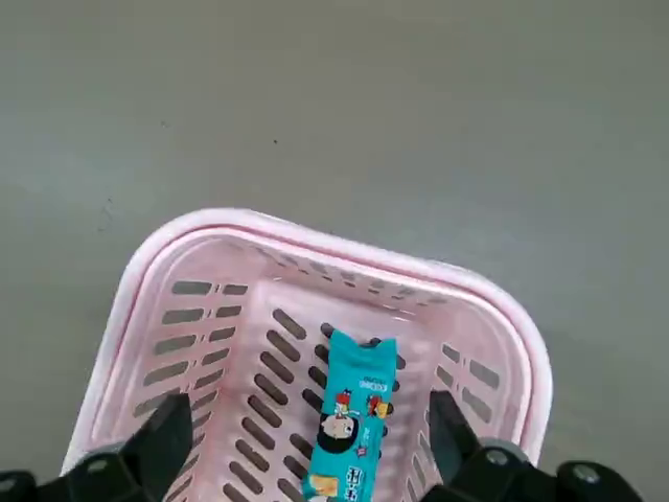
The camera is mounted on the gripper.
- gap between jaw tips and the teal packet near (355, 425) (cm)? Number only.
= 14.6
